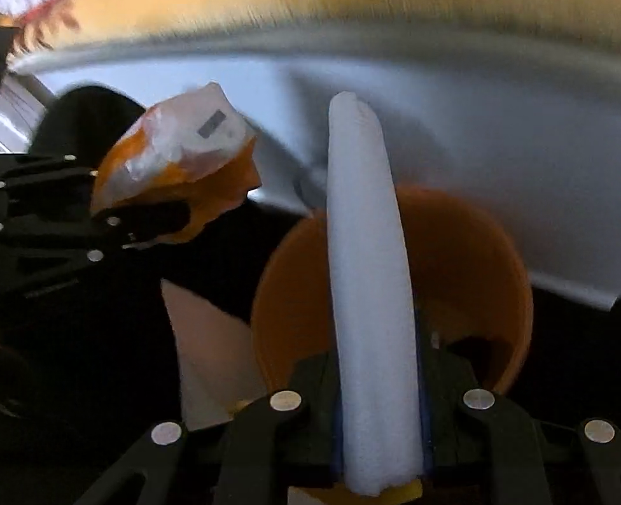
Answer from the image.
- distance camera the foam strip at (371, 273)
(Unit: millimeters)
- Roughly 98 mm from the viewpoint.
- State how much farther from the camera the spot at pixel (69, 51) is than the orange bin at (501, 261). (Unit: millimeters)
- Something like 50 mm.
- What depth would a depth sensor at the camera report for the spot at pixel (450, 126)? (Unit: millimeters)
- Maybe 259 mm.
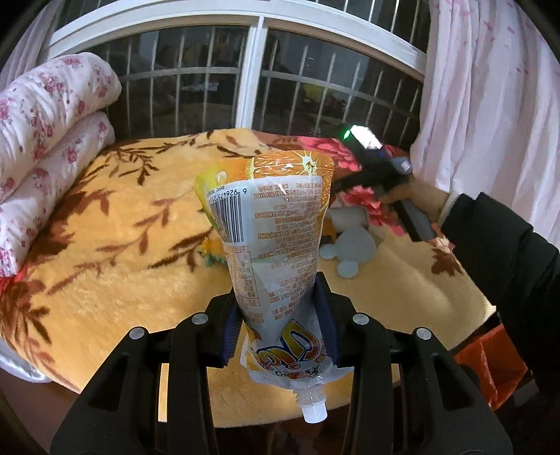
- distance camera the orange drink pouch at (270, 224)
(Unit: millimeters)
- Roughly 85 mm from the viewpoint.
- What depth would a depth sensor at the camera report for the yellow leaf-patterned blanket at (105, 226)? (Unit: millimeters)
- Maybe 276 mm.
